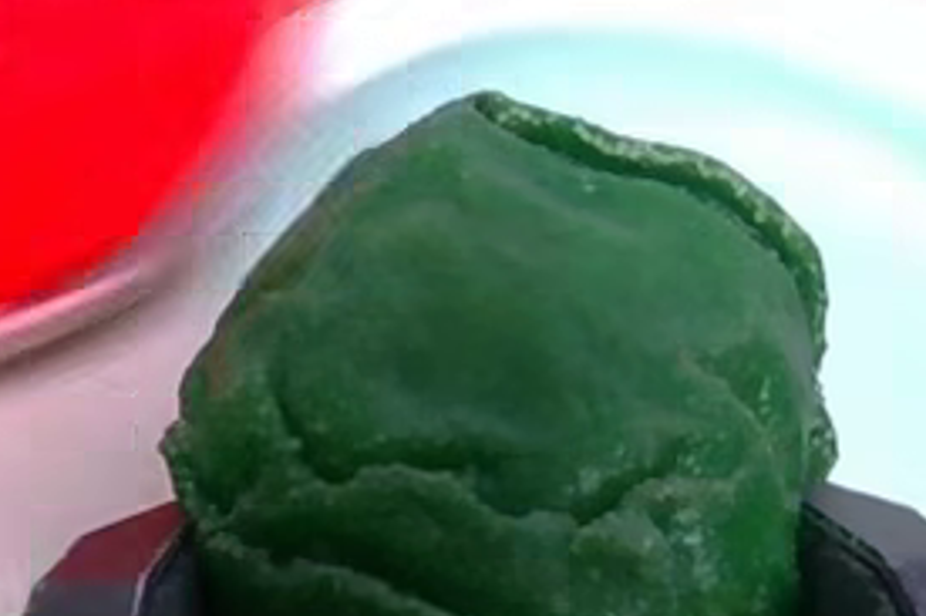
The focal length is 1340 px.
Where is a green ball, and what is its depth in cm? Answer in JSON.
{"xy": [500, 442], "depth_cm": 7.7}
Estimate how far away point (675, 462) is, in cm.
7.8
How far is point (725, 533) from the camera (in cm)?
7.9
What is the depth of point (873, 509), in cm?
8.3
